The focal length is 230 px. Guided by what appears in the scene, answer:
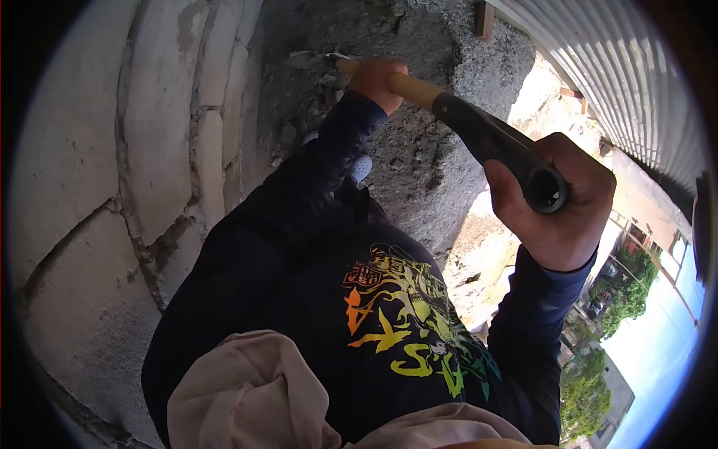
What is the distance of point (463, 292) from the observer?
7.595 feet

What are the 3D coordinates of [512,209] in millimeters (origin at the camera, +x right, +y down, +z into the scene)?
(94, -13, 119)

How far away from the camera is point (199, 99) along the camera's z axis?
30.8 centimetres

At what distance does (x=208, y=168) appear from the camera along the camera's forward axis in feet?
1.398

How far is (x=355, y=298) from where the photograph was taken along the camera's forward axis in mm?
213

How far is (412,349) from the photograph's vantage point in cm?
16.2

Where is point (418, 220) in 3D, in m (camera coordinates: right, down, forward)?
(0.374, -0.059, 1.442)

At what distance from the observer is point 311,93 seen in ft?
3.300

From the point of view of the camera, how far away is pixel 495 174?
0.126 meters

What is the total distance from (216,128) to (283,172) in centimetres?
33.0

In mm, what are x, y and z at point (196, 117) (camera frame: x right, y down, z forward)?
(-321, -219, 325)

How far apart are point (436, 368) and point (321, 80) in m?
1.181

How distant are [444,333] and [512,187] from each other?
154 millimetres

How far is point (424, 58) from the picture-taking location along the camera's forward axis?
806mm

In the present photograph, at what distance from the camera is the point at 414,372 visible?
0.466 ft
